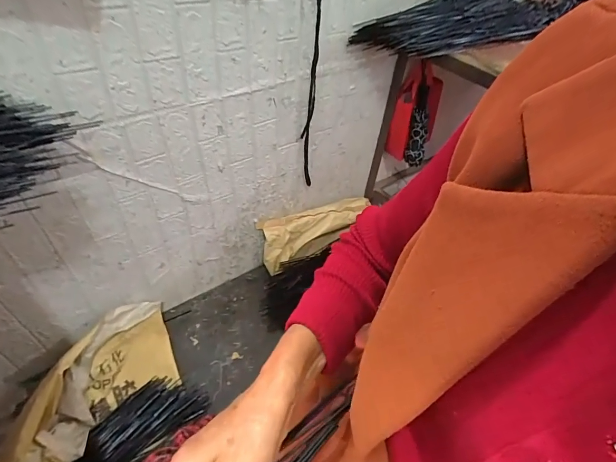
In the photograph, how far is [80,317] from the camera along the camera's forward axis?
104.8cm

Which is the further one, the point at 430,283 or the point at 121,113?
the point at 121,113

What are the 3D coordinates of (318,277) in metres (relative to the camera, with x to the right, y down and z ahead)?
(0.011, 0.048, 0.373)

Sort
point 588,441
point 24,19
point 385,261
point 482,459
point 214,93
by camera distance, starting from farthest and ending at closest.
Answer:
point 214,93 → point 24,19 → point 385,261 → point 482,459 → point 588,441

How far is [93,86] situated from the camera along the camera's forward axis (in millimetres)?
705

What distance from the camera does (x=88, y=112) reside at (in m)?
0.728

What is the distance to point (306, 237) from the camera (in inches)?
51.76

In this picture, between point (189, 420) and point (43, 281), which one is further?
point (189, 420)

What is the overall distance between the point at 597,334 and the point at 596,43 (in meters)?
0.130

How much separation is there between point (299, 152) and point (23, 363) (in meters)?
1.011

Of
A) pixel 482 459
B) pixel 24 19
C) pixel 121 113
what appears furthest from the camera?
pixel 121 113

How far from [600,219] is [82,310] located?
119.6 centimetres

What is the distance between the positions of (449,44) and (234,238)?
0.846 meters

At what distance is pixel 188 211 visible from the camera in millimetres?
1034

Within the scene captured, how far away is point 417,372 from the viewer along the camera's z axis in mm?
194

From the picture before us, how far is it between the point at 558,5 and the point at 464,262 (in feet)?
5.026

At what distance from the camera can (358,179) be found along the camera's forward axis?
1397 millimetres

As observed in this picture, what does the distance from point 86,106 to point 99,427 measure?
2.654ft

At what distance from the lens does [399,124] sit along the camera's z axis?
124.6cm

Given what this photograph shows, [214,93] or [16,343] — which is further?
[16,343]

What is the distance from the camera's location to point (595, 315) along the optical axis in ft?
0.485

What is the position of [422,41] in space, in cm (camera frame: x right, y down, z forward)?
(27.9, -46.4, 88.7)

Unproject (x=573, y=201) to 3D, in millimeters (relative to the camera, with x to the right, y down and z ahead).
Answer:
(102, -11, 139)
